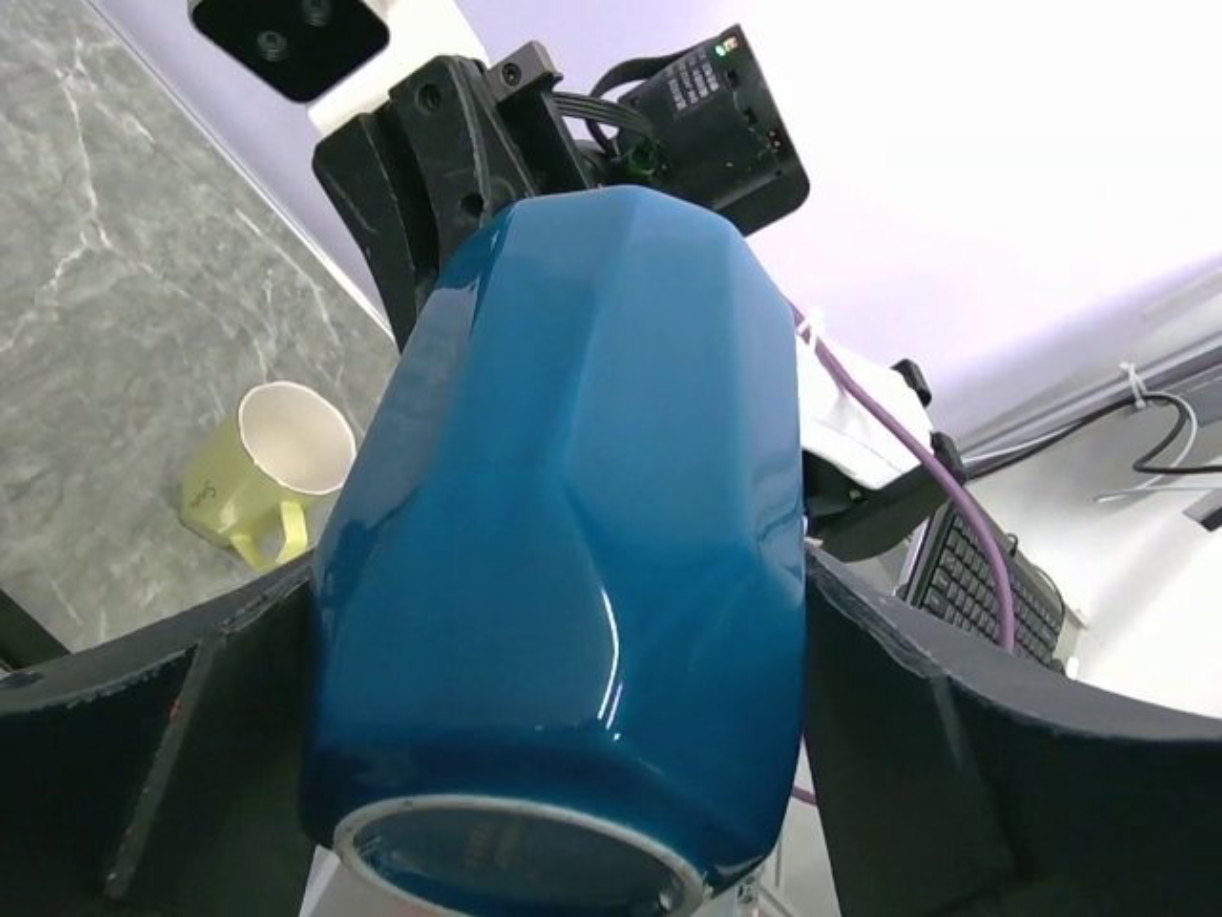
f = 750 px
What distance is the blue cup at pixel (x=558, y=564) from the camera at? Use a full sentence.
The range from the camera to the blue cup at pixel (x=558, y=564) is 9.2cm.
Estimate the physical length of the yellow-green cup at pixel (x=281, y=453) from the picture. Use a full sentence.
In the real world, the longest dimension of the yellow-green cup at pixel (x=281, y=453) is about 12.1cm.
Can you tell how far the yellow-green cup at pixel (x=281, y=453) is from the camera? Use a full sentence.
Looking through the camera, the yellow-green cup at pixel (x=281, y=453) is about 51.9cm away.
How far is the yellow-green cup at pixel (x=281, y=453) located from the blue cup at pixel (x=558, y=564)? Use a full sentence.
The straight-line distance between the yellow-green cup at pixel (x=281, y=453) and the blue cup at pixel (x=558, y=564) is 48.2cm.
